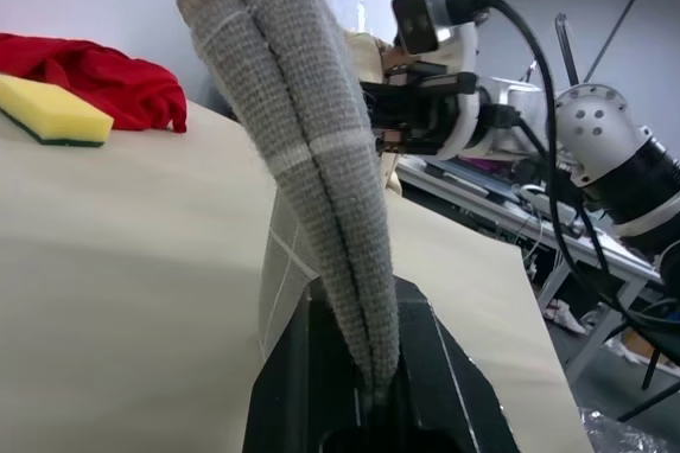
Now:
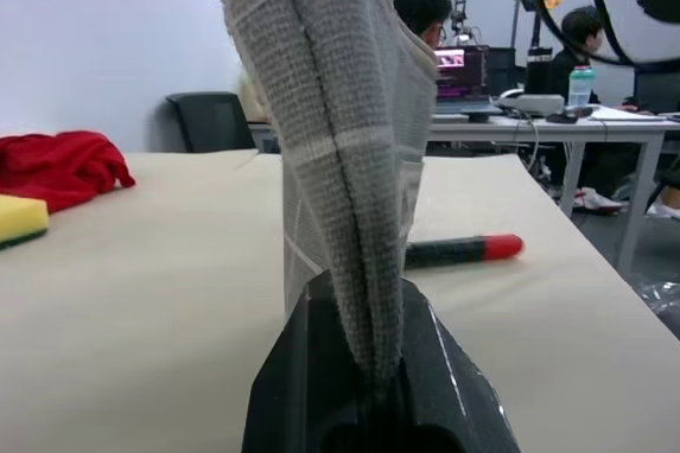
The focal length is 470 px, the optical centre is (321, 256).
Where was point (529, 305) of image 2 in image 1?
[492, 379]
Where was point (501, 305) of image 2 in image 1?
hidden
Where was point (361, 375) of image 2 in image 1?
on the gripper
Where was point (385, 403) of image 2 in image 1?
on the gripper
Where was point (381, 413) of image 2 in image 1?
on the gripper
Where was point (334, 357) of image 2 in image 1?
on the gripper
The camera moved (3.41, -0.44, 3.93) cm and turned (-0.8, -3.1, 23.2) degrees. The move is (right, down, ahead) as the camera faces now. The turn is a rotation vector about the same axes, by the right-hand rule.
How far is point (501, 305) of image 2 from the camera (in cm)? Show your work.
Same point in image 1: hidden, so can't triangulate
Depth ≈ 27.3 cm
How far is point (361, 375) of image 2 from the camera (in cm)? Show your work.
Same point in image 1: it moves with the camera, so can't triangulate
Depth ≈ 6.2 cm
